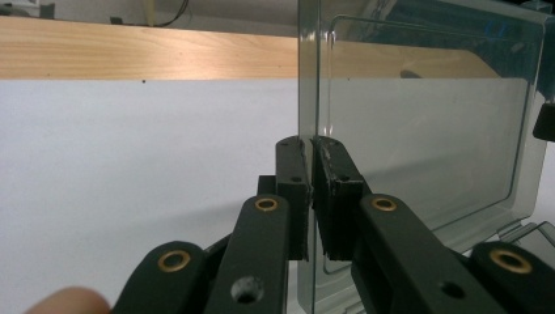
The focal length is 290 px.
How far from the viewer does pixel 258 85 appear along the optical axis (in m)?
0.250

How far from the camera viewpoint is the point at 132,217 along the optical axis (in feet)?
0.498

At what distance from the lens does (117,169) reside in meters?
0.164

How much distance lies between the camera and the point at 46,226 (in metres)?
0.136

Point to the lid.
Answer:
[426,131]

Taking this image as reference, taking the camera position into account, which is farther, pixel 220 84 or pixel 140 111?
pixel 220 84

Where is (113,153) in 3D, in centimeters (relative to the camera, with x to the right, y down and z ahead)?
(-9.8, -0.2, 16.9)

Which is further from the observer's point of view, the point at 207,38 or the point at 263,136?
the point at 207,38

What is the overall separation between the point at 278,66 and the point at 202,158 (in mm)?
170

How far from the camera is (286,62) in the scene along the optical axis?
12.74 inches

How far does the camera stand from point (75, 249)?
0.443 feet

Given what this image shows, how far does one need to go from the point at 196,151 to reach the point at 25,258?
10.0cm

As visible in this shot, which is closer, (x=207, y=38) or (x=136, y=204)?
(x=136, y=204)

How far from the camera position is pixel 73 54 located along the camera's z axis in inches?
9.06

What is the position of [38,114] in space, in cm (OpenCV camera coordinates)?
(-14.3, -2.5, 16.8)

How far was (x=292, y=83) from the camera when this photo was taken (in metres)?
0.269

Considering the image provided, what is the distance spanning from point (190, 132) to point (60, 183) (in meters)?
0.079

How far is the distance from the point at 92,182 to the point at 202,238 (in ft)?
0.223
